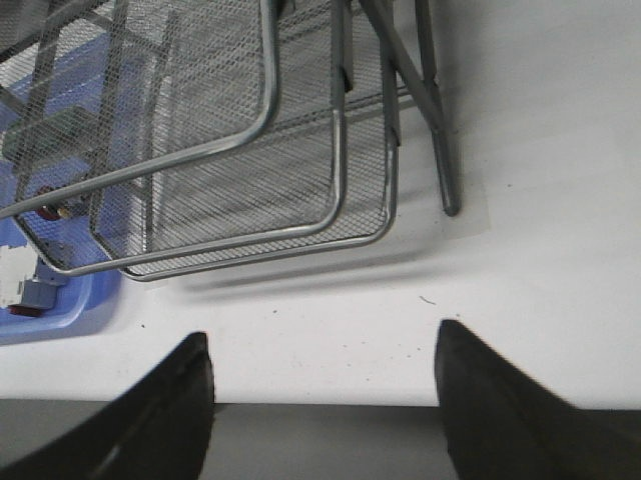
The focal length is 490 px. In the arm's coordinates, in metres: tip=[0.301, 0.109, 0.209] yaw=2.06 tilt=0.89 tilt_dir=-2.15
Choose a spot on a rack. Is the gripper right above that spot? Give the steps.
Rack: at (258, 110)
Spot straight below the gripper: (513, 399)
Gap right in the picture: about -0.048 m
Gap up in the picture: about 0.108 m
Picture right, in the arm's axes = (cos(yaw), sin(yaw)) = (cos(2.06), sin(2.06)) = (-0.470, 0.883)
Picture up, in the arm's axes = (-sin(yaw), cos(yaw)) = (-0.883, -0.470)
Move = gap right * picture right + gap up * picture up = -0.048 * (-0.470, 0.883) + 0.108 * (-0.883, -0.470) = (-0.073, -0.093) m
New position = tip + move = (0.301, 0.109) + (-0.073, -0.093) = (0.228, 0.016) m
Distance to move = sqrt((-0.073)^2 + (-0.093)^2) = 0.118 m
Lined up (within 0.02 m)? 0.118 >= 0.02, so no
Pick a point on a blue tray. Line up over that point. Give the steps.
Blue tray: at (85, 292)
Spot straight below the gripper: (513, 399)
Gap right in the picture: about -0.354 m
Gap up in the picture: about 0.108 m
Picture right, in the arm's axes = (cos(yaw), sin(yaw)) = (cos(2.06), sin(2.06)) = (-0.470, 0.883)
Picture up, in the arm's axes = (-sin(yaw), cos(yaw)) = (-0.883, -0.470)
Move = gap right * picture right + gap up * picture up = -0.354 * (-0.470, 0.883) + 0.108 * (-0.883, -0.470) = (0.071, -0.363) m
New position = tip + move = (0.301, 0.109) + (0.071, -0.363) = (0.372, -0.254) m
Distance to move = sqrt(0.071^2 + (-0.363)^2) = 0.370 m
Lined up already (within 0.02 m)? 0.370 >= 0.02, so no
